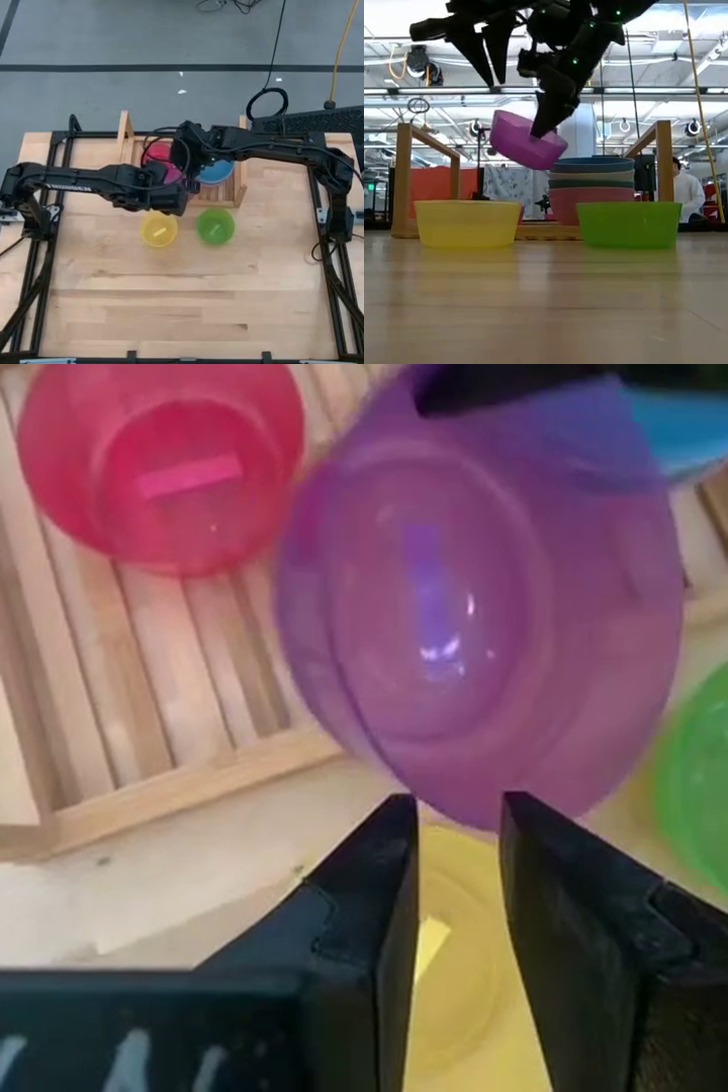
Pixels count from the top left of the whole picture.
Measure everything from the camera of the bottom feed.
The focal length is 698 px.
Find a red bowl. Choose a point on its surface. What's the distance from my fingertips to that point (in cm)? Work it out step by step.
Where the fingertips would meet: at (463, 833), depth ≈ 11.0 cm
Red bowl: at (162, 444), depth ≈ 33.3 cm
Ahead = object depth - fingertip depth = 33.3 - 11.0 = 22.3 cm
Right of the fingertips ≈ -12.4 cm
Down from the fingertips ≈ -14.8 cm
Distance = √(ahead² + right² + down²) = √(22.3² + (-12.4)² + (-14.8)²) = 29.5 cm
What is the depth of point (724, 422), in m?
0.234
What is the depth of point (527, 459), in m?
0.195
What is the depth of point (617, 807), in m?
0.316
